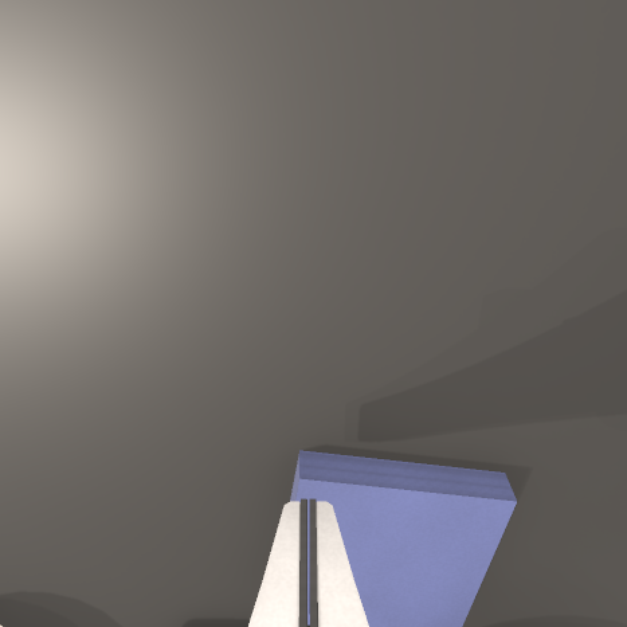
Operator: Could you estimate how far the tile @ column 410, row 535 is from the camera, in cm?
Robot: Roughly 14.2 cm from the viewpoint.
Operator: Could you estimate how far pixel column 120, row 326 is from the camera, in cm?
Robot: Roughly 12.5 cm from the viewpoint.
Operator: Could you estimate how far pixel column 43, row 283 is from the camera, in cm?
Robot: Roughly 12.0 cm from the viewpoint.
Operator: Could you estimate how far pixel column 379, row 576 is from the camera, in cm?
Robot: Roughly 14.9 cm from the viewpoint.
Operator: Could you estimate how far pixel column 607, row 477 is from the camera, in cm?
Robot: Roughly 14.7 cm from the viewpoint.
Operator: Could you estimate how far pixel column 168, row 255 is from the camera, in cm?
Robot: Roughly 11.7 cm from the viewpoint.
